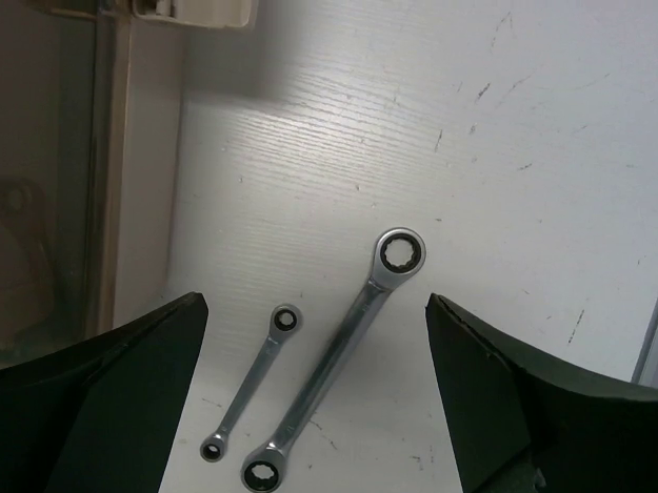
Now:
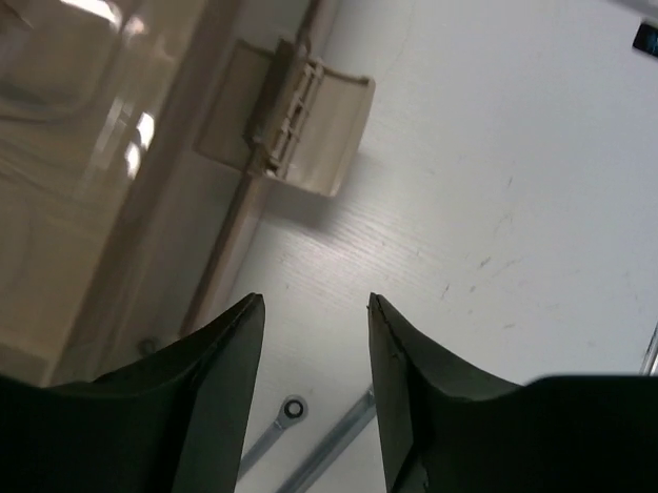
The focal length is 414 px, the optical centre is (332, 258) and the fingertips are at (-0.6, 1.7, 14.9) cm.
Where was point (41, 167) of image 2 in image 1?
out of view
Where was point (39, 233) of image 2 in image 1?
out of view
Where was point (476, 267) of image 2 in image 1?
[473, 99]
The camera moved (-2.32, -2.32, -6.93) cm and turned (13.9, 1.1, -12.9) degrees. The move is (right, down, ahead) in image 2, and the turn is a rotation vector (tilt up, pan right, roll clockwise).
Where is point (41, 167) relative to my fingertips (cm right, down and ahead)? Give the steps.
In image 1: out of view, so can't triangulate
Depth by eye ≈ 16.3 cm
Right of the camera ≈ -11.7 cm
Down from the camera ≈ -3.6 cm
Offset = (right, down, depth) - fingertips = (-11.7, -3.6, 16.3) - (-0.6, 1.7, 14.9) = (-11.1, -5.3, 1.4) cm
Between the fingers? no
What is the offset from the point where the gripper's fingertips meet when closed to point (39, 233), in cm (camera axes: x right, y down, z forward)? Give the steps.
In image 1: out of view, so can't triangulate
Depth by eye ≈ 16.3 cm
Right of the camera ≈ -11.7 cm
Down from the camera ≈ -1.0 cm
Offset = (right, down, depth) - fingertips = (-11.7, -1.0, 16.3) - (-0.6, 1.7, 14.9) = (-11.1, -2.7, 1.4) cm
Between the fingers? no
